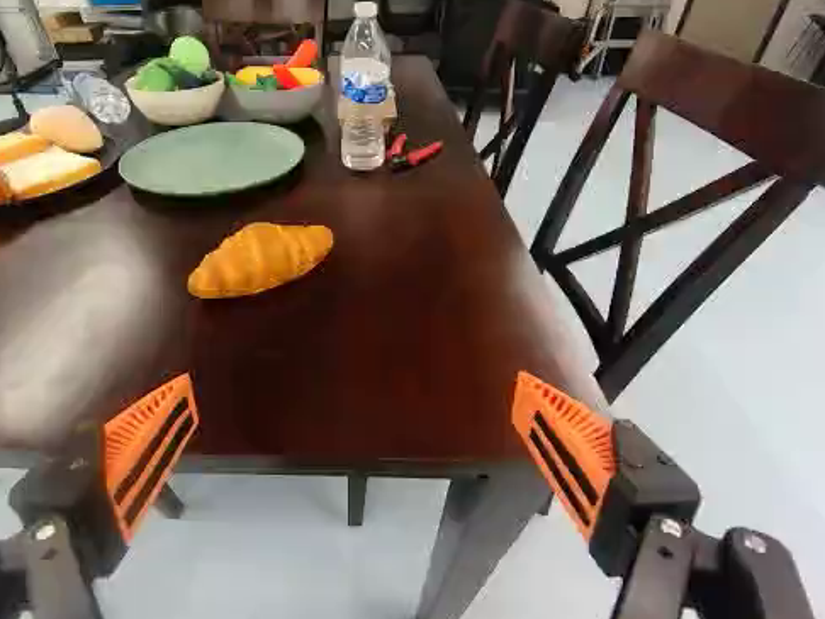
Q: Grasp planning: width of the bottle at (365, 58)?
A: 2.2 in
Q: Grasp planning: width of the croissant at (263, 255)?
A: 2.3 in
Q: Range to the green plate at (226, 156)?
A: 23.1 in
Q: how long is the thing, the croissant at (263, 255)
A: 5.5 in
Q: Can you tell how far the croissant at (263, 255) is from the camera?
A: 13.9 in
